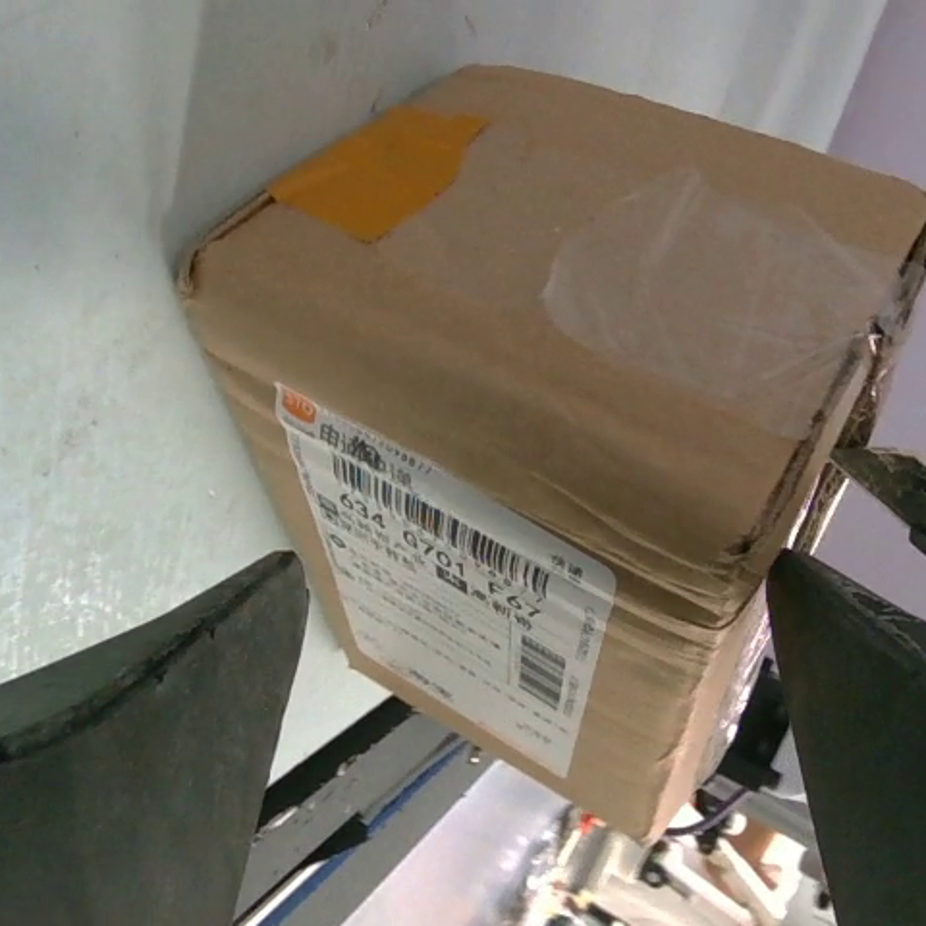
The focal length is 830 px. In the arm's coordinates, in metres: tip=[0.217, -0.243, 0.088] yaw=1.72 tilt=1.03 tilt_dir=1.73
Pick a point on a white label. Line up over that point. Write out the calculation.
White label: at (477, 599)
Where the gripper would land: (534, 563)
Offset right in the image ≈ -0.002 m
Offset up in the image ≈ -0.021 m
Image right, in the arm's axes = (cos(yaw), sin(yaw)) = (cos(1.72), sin(1.72)) = (-0.149, 0.989)
Image up, in the arm's axes = (-sin(yaw), cos(yaw)) = (-0.989, -0.149)
Move = offset right * image right + offset up * image up = -0.002 * (-0.149, 0.989) + (-0.021) * (-0.989, -0.149) = (0.021, 0.001) m
New position = tip + move = (0.217, -0.243) + (0.021, 0.001) = (0.238, -0.242) m
Length of the move = sqrt(0.021^2 + 0.001^2) = 0.021 m
Lined up before the move (within 0.02 m)? 0.021 >= 0.02, so no
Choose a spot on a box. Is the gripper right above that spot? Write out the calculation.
Box: at (550, 309)
Where the gripper would land: (534, 563)
Offset right in the image ≈ 0.026 m
Offset up in the image ≈ 0.034 m
Image right, in the arm's axes = (cos(yaw), sin(yaw)) = (cos(1.72), sin(1.72)) = (-0.149, 0.989)
Image up, in the arm's axes = (-sin(yaw), cos(yaw)) = (-0.989, -0.149)
Move = offset right * image right + offset up * image up = 0.026 * (-0.149, 0.989) + 0.034 * (-0.989, -0.149) = (-0.038, 0.021) m
New position = tip + move = (0.217, -0.243) + (-0.038, 0.021) = (0.179, -0.222) m
Length of the move = sqrt((-0.038)^2 + 0.021^2) = 0.043 m
Lined up (within 0.02 m)? 0.043 >= 0.02, so no
